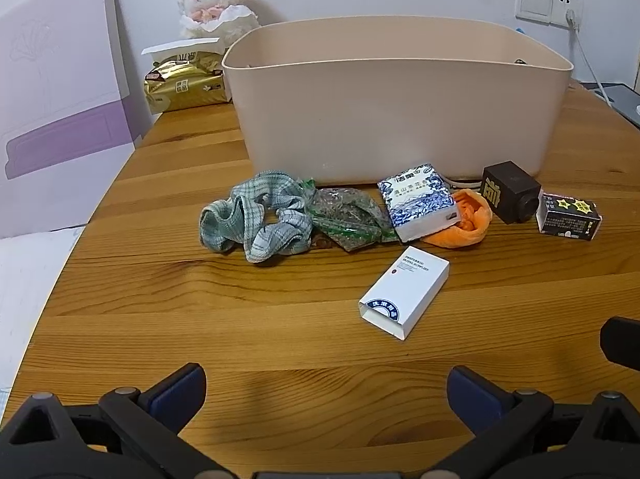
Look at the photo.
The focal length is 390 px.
Question: To be horizontally centred in the wrist-camera photo, does the orange cloth @ [475, 210] need to move right or left?
Answer: left

Question: In the photo, is the orange cloth @ [475, 210] right or left of the gold tissue pack?
Answer: right

Question: Quick one: the white box @ [394, 303] wider than 20 mm?
Answer: yes

